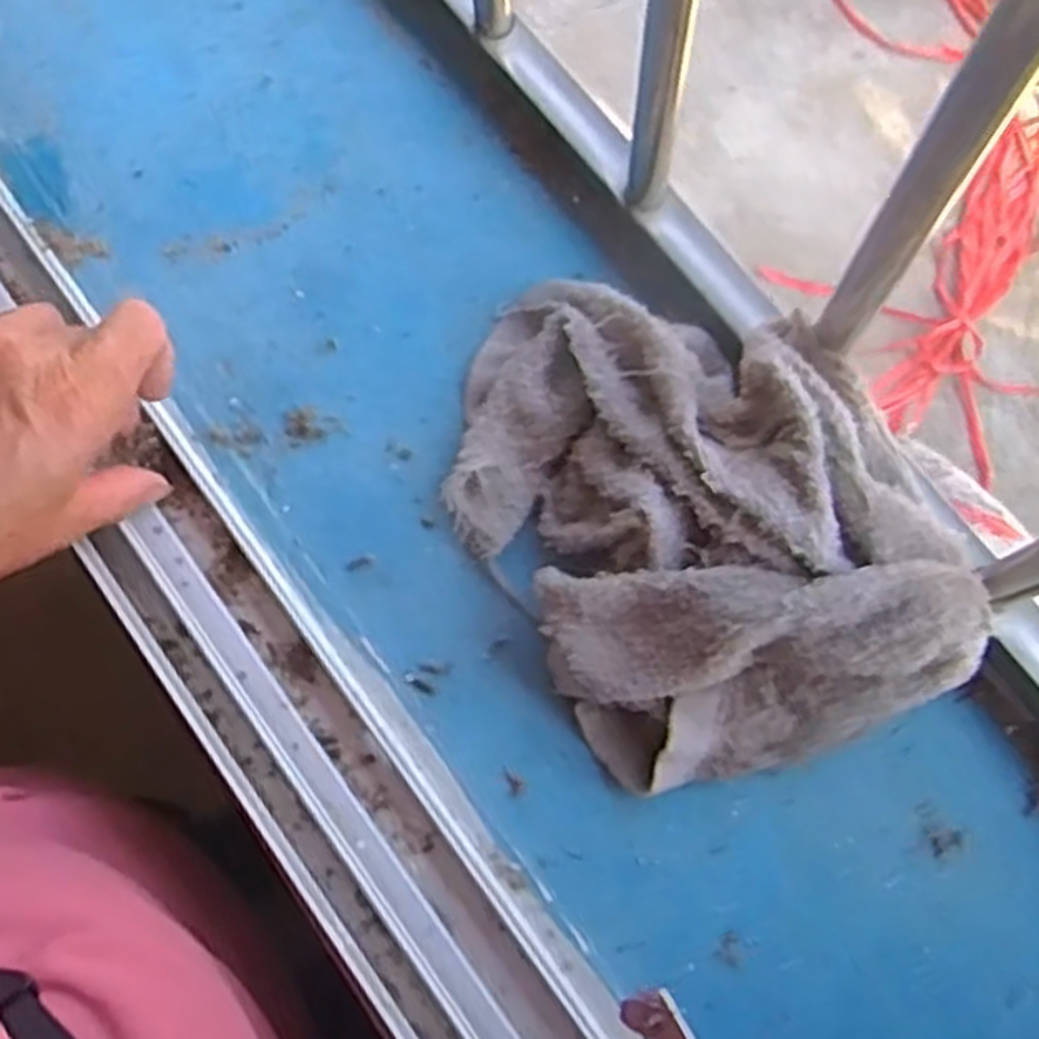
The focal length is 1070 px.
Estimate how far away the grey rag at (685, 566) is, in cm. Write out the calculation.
Edges: (549, 283), (835, 746)
Real size ~ 20.5 cm
Size in the image = sqrt((835 - 549)**2 + (746 - 283)**2) = 544 px
Depth = focal length * real size / size in the image = 1070 * 20.5 / 544 = 40.3 cm
